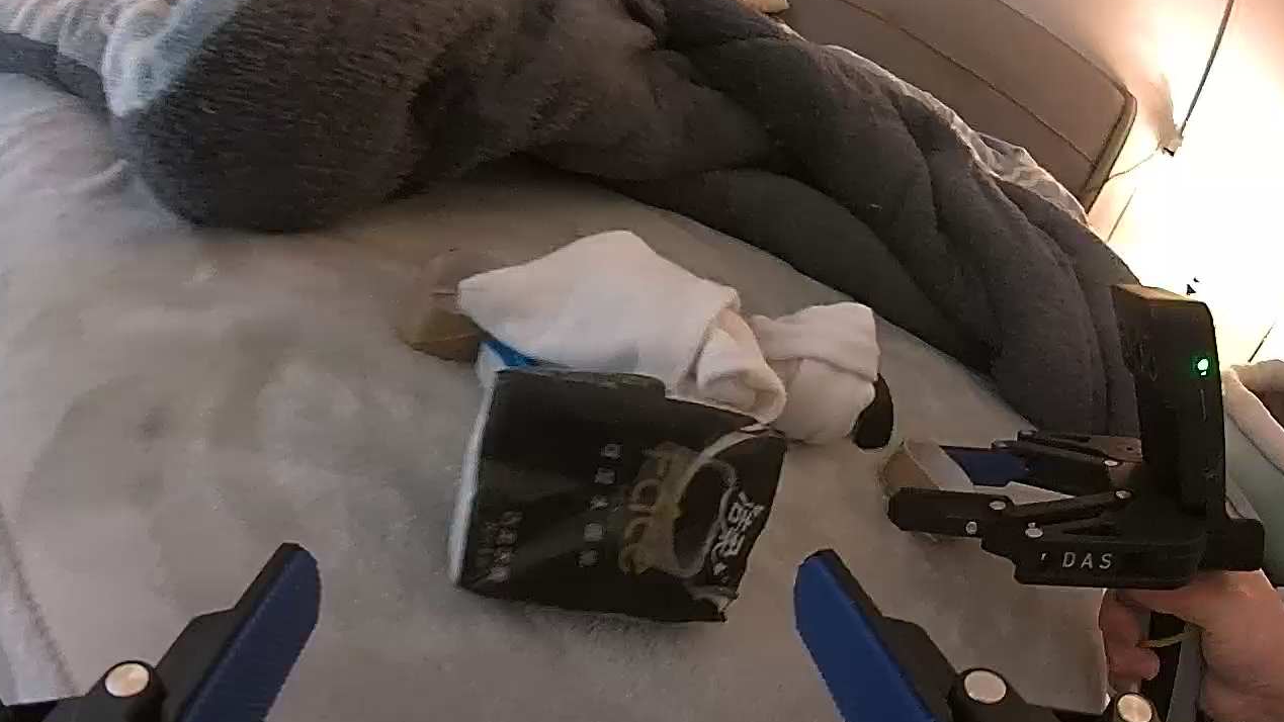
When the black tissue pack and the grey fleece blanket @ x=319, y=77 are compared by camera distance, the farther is the grey fleece blanket.
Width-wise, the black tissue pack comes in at 7.3 centimetres.
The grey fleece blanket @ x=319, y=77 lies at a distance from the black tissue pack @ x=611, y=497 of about 17.4 centimetres.
